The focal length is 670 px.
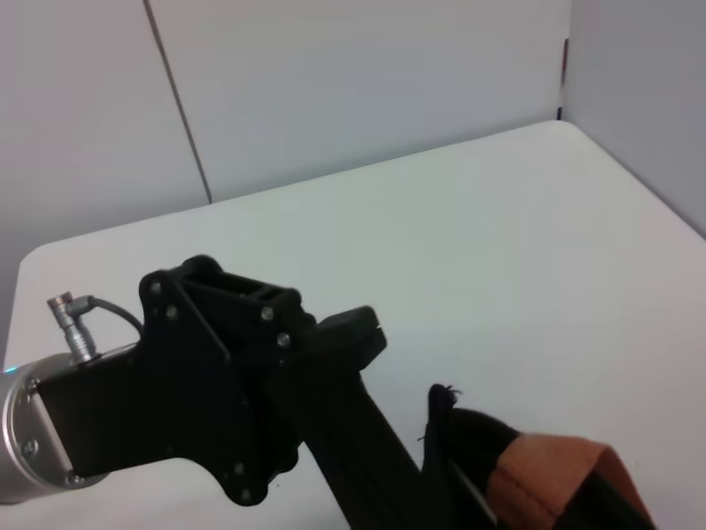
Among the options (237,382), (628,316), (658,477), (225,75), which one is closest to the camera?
(237,382)

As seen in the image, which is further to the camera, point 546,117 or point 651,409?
point 546,117

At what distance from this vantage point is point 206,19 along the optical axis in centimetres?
60.7

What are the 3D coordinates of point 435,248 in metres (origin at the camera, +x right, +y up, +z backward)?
(0.068, 0.016, -0.605)

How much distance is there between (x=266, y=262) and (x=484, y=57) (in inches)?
12.49

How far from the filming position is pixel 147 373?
0.772 ft

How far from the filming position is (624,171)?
0.666m

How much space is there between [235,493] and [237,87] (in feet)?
1.626

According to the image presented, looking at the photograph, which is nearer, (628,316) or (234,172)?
(628,316)

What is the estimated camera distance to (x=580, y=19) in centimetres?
68.0

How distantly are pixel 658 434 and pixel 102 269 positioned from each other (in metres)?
0.488

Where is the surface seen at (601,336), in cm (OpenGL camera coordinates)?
(18.3, -5.3, -51.0)

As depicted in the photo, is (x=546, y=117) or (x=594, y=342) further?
(x=546, y=117)

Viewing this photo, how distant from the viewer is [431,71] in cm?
69.7

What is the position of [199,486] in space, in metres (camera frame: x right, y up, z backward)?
(-0.107, -0.146, -0.448)

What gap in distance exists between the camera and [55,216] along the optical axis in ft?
2.247

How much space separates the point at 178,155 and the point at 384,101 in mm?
220

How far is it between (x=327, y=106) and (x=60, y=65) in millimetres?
249

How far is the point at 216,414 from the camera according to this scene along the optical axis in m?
0.230

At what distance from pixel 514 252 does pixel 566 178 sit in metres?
0.127

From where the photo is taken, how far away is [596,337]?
509 millimetres

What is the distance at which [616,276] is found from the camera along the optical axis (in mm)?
556

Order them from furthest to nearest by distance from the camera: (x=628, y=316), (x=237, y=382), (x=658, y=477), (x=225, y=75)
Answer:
(x=225, y=75)
(x=628, y=316)
(x=658, y=477)
(x=237, y=382)
